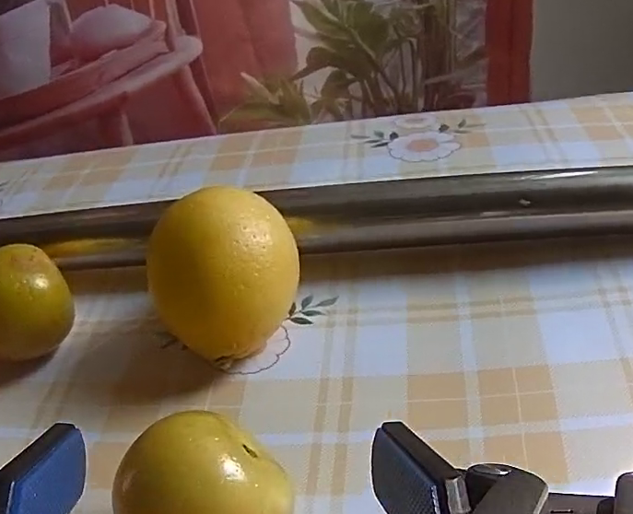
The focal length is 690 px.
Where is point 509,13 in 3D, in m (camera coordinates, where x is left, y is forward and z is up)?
(-0.270, 0.878, 0.330)

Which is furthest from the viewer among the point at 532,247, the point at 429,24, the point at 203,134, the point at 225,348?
the point at 429,24

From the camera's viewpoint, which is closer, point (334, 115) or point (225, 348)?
point (225, 348)

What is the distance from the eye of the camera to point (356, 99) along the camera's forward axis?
32.90 inches

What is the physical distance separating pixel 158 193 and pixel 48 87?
1.150 ft

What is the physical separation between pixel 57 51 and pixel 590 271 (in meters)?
0.553

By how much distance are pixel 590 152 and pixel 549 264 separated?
4.08 inches

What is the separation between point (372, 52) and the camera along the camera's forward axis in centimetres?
81.3

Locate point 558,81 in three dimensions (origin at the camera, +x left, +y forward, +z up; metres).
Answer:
(-0.480, 1.262, 0.340)

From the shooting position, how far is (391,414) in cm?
21.9

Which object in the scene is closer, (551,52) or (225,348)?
(225,348)

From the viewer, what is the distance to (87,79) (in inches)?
25.65

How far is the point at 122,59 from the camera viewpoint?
66.5 cm

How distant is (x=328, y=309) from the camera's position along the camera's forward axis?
265mm

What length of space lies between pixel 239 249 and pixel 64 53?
1.630ft

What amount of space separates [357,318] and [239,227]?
0.059m

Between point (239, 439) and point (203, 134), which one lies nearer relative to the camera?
point (239, 439)

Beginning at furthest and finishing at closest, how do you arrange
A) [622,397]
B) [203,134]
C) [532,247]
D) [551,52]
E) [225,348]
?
[551,52], [203,134], [532,247], [225,348], [622,397]

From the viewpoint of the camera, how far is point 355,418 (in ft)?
0.719

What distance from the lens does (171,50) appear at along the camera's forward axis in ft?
2.274

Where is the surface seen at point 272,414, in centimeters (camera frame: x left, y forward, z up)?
(1.4, 22.5, -5.3)

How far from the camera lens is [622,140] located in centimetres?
34.3

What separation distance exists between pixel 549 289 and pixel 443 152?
0.123 metres
